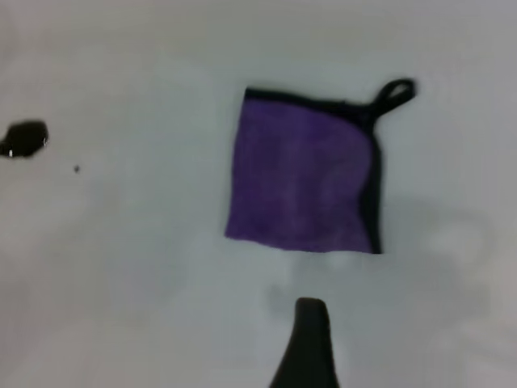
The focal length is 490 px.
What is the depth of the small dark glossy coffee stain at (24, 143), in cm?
39.5
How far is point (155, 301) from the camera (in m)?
0.379
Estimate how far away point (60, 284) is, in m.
0.386
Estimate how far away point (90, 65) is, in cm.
40.1
